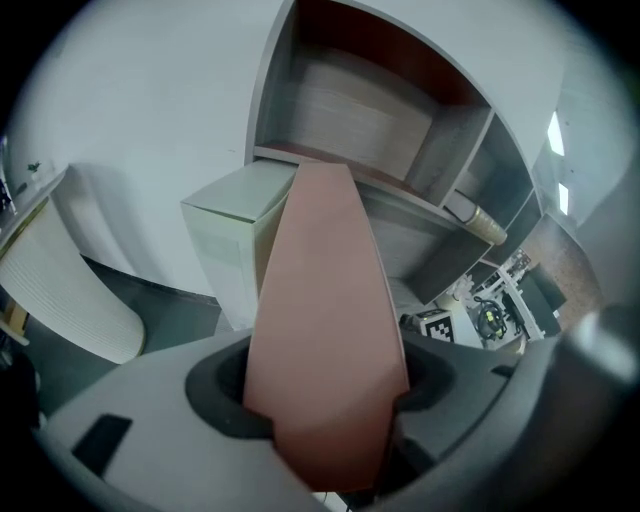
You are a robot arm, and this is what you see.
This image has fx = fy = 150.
Operator: Of the two, the spot at <307, 263> and the spot at <291, 163>, which one is farther back?
Robot: the spot at <291, 163>
Operator: How long would a straight line from the green box located at <235, 231> to the pink box located at <325, 299> be?
Robot: 2.5 inches
Operator: Between the spot at <449, 291> and the pink box located at <325, 299>, which is at greater depth?
Robot: the spot at <449, 291>
Operator: By how much does the camera's distance to the spot at <343, 210> exceed its distance to the green box located at <235, 231>?
Robot: 1.6 inches
